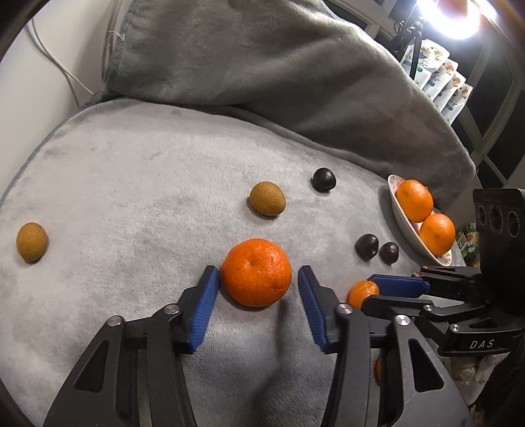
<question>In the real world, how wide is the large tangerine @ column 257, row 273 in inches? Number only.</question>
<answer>1.6</answer>
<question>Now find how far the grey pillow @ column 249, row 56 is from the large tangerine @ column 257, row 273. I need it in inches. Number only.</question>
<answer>9.4</answer>
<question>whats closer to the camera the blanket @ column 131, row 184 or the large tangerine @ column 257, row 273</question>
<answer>large tangerine</answer>
